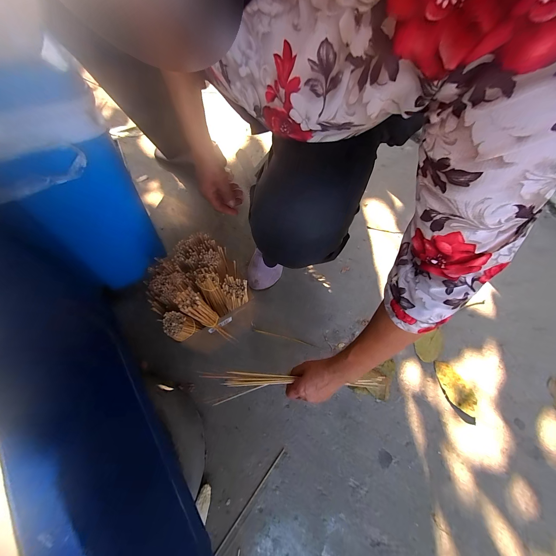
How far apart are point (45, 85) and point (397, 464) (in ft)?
2.75

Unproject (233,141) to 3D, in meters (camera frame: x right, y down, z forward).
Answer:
(-0.177, -0.537, 0.923)

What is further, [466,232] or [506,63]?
[466,232]

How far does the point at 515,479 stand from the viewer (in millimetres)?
530

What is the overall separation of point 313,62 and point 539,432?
0.93 m

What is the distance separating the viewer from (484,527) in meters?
0.47

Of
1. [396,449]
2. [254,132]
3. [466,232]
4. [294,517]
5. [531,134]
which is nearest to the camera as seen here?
[531,134]

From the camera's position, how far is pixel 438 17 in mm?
114

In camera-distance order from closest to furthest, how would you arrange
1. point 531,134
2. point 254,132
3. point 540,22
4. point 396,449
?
1. point 540,22
2. point 531,134
3. point 254,132
4. point 396,449

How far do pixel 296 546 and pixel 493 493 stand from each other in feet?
1.46

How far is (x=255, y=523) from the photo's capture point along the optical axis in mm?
451

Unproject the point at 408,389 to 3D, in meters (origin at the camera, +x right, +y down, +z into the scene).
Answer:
(0.327, 0.281, 0.588)

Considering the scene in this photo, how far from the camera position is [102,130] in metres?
0.28

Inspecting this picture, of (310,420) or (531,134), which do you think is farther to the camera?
(310,420)

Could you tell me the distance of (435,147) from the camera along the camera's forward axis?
0.17 metres

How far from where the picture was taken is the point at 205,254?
35.5cm

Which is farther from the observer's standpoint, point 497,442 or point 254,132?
point 497,442

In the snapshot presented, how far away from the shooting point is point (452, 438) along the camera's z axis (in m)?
0.54

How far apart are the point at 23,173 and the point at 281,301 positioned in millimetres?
525

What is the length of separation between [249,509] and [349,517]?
0.659 ft

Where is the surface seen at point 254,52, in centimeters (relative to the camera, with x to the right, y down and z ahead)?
(-2.1, -20.2, 20.9)

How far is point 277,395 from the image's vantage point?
559 millimetres

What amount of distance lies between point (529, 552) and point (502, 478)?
0.11m
